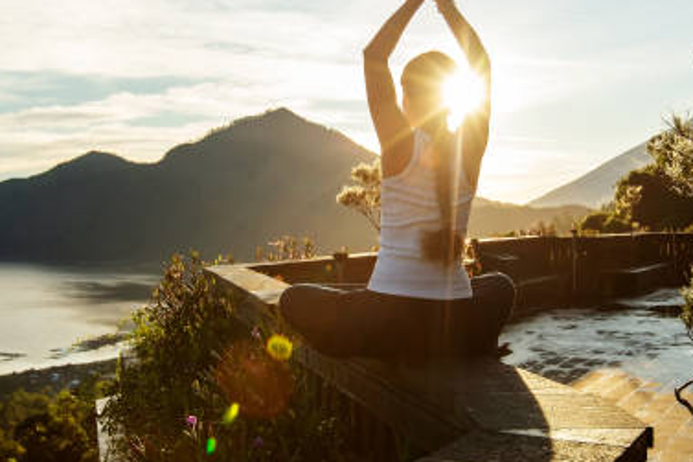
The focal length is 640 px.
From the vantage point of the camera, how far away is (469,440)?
64.2 inches

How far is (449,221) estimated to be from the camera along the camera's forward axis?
2.20 meters

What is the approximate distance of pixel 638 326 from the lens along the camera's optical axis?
891 centimetres

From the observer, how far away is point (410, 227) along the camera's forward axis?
88.0 inches

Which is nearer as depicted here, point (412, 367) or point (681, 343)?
point (412, 367)

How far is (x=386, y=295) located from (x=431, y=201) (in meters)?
0.36

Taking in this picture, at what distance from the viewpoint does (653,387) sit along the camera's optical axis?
5808mm

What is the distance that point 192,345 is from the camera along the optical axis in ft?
15.6

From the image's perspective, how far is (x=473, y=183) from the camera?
7.53 feet

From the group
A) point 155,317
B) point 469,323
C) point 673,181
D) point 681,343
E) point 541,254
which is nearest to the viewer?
point 469,323

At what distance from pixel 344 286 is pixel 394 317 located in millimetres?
505

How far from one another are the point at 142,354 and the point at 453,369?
11.6 feet

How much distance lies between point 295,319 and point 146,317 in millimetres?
3730

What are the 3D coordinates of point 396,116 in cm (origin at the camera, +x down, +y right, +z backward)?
(-38, 17, -210)

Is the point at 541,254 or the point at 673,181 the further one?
the point at 541,254

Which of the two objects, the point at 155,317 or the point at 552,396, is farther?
the point at 155,317

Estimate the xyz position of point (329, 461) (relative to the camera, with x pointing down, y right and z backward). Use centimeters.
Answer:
(94, -6, -268)

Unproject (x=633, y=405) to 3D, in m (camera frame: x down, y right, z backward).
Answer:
(1.47, 2.41, -5.27)

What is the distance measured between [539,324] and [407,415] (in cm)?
765

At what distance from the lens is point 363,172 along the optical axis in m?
9.07

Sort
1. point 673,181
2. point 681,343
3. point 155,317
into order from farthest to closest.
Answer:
1. point 681,343
2. point 155,317
3. point 673,181

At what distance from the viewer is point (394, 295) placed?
224 cm

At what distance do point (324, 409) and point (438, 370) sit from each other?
844mm
